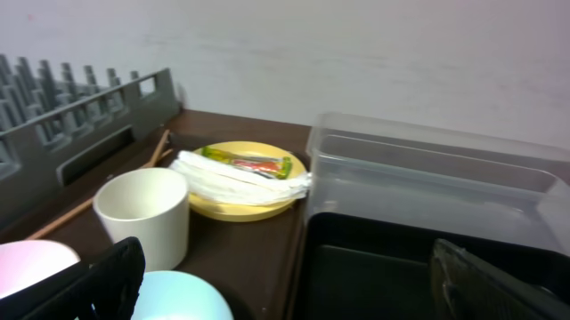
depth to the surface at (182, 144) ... 50.7 centimeters
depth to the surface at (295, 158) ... 45.3 centimeters
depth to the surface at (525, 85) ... 50.7 centimeters
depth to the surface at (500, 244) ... 28.5 centimeters
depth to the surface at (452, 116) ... 55.7 centimeters
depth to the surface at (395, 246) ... 31.1 centimeters
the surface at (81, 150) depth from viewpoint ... 40.1 centimeters
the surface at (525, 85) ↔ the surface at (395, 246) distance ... 42.9 centimeters
